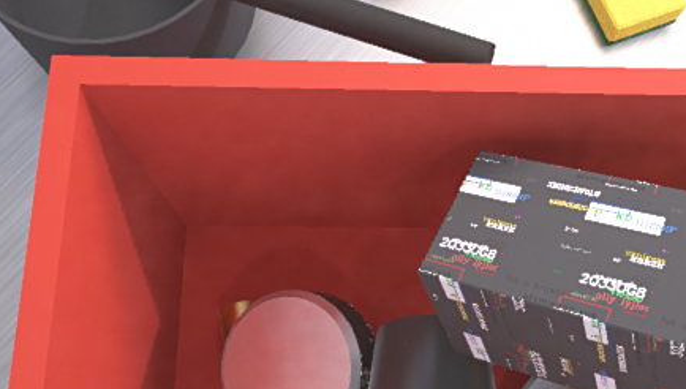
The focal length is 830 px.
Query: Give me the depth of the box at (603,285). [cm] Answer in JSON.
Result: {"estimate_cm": 30.8}
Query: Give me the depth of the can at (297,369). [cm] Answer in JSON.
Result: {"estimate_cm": 44.5}
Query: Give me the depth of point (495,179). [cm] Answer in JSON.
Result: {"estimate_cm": 35.5}
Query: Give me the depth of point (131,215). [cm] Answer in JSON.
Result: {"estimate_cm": 42.0}
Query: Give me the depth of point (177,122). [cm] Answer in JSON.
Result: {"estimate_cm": 38.0}
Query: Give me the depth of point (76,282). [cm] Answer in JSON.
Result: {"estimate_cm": 34.1}
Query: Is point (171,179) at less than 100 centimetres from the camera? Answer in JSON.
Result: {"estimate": true}
